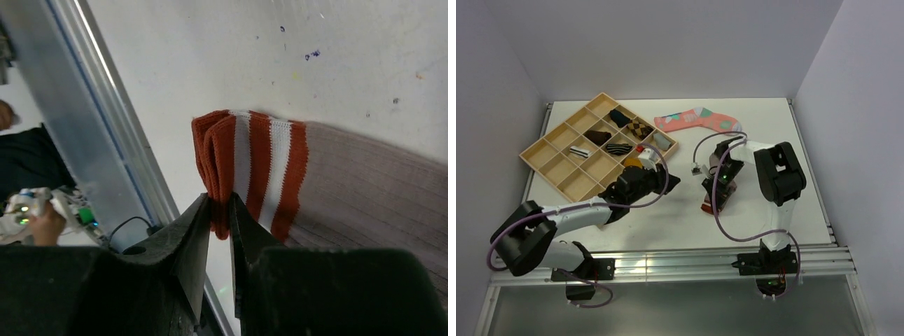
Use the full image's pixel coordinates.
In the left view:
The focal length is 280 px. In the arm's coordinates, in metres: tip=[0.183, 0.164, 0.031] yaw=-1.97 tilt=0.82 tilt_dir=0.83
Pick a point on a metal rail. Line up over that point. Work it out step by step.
Metal rail: at (105, 118)
Going straight down, the gripper lands at: (248, 181)
Error right in the image ≈ -0.205 m
Error up in the image ≈ -0.029 m, ignoring height (the point only appears above the landing spot because of the viewpoint)
Image right, in the arm's axes = (cos(yaw), sin(yaw)) = (cos(-1.97), sin(-1.97)) = (-0.389, -0.921)
Image up, in the arm's axes = (-sin(yaw), cos(yaw)) = (0.921, -0.389)
Move = error right * image right + error up * image up = -0.205 * (-0.389, -0.921) + (-0.029) * (0.921, -0.389) = (0.053, 0.200) m
Target = tip + move = (0.183, 0.164) + (0.053, 0.200) = (0.236, 0.364) m
Length of the move = sqrt(0.053^2 + 0.200^2) = 0.207 m
Lined up before the move (within 0.02 m)? 0.207 >= 0.02, so no
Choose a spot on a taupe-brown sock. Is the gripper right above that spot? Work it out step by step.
Taupe-brown sock: at (364, 182)
Going straight down, the gripper lands at: (248, 181)
Error right in the image ≈ 0.060 m
Error up in the image ≈ 0.034 m
Image right, in the arm's axes = (cos(yaw), sin(yaw)) = (cos(-1.97), sin(-1.97)) = (-0.389, -0.921)
Image up, in the arm's axes = (-sin(yaw), cos(yaw)) = (0.921, -0.389)
Move = error right * image right + error up * image up = 0.060 * (-0.389, -0.921) + 0.034 * (0.921, -0.389) = (0.008, -0.068) m
Target = tip + move = (0.183, 0.164) + (0.008, -0.068) = (0.191, 0.096) m
Length of the move = sqrt(0.008^2 + (-0.068)^2) = 0.068 m
Lined up (within 0.02 m)? 0.068 >= 0.02, so no
